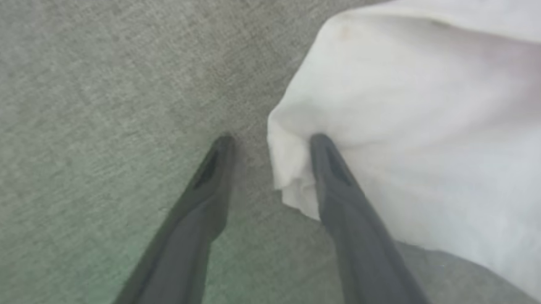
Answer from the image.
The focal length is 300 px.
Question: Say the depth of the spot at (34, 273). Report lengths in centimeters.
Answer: Depth: 10.0 cm.

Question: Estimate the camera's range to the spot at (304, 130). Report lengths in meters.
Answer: Estimated at 0.097 m.

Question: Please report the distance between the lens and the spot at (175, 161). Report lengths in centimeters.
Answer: Roughly 9.5 cm.

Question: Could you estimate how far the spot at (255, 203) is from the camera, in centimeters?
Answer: Approximately 9.7 cm.

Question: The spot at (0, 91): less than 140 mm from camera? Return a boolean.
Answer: true

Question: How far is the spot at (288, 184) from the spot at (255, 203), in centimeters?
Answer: It comes to 1.2 cm.

